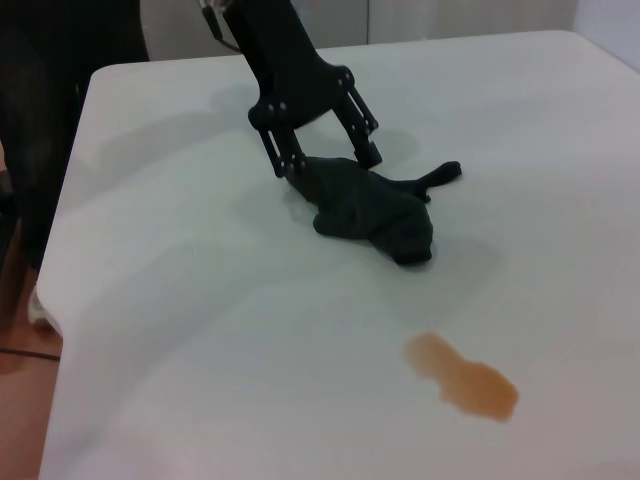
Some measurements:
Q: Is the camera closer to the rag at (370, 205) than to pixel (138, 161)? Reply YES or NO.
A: YES
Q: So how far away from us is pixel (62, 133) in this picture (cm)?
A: 126.5 centimeters
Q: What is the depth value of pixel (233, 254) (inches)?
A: 16.8 inches
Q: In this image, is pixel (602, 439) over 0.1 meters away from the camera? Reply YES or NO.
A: YES
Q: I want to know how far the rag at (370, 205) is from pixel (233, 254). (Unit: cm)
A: 10.2 centimeters
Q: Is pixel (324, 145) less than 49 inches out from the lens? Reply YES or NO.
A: YES
